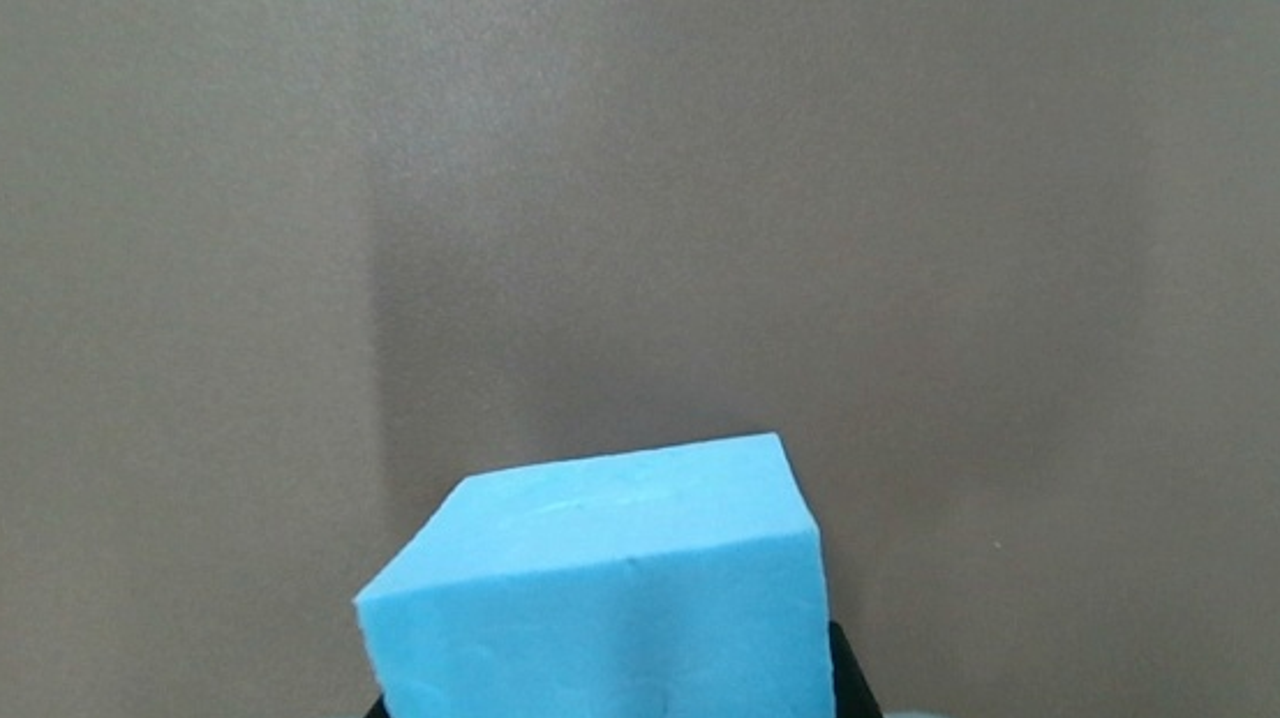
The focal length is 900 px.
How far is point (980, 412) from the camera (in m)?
0.176
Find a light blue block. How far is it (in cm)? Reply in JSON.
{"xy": [594, 636], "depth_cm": 11.2}
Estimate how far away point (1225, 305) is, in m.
0.175
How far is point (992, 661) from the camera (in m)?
0.182
